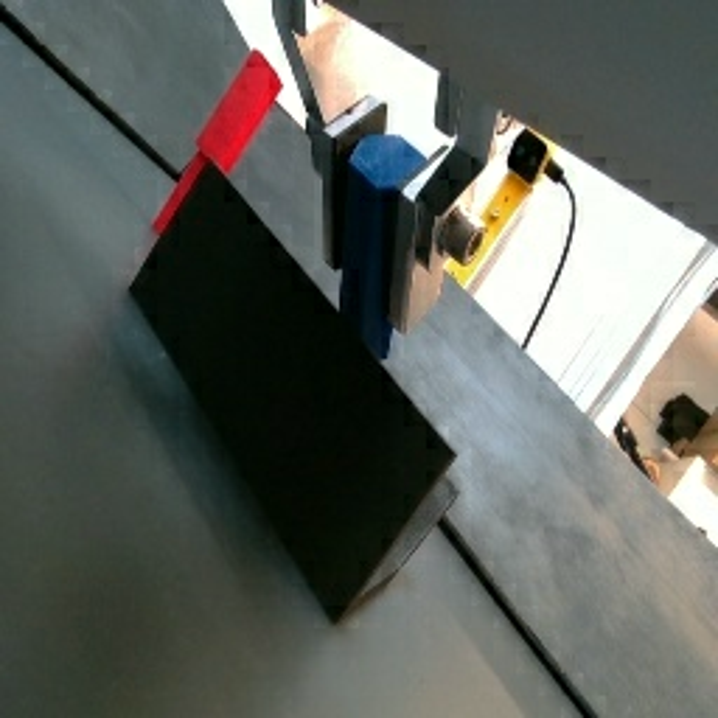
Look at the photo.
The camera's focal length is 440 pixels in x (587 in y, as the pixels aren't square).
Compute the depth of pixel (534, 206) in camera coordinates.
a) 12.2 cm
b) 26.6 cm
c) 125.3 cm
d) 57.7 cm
d
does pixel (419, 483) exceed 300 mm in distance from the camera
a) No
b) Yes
a
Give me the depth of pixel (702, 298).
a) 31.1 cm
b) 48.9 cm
b
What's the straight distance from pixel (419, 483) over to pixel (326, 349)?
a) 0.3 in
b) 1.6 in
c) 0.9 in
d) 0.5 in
b
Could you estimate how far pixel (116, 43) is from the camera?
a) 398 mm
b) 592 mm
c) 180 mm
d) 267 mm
a
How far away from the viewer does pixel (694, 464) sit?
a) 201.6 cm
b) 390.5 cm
b
